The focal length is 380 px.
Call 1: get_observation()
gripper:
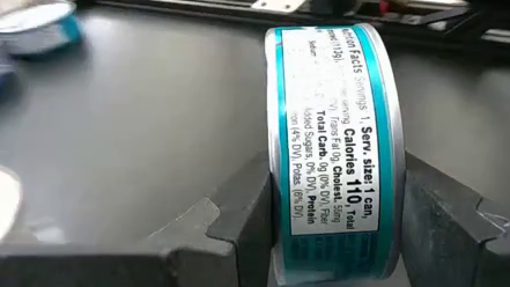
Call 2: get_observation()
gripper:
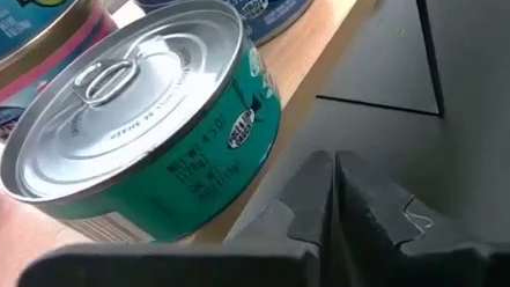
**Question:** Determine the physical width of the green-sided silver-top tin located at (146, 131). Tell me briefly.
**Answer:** Something like 7.1 cm.

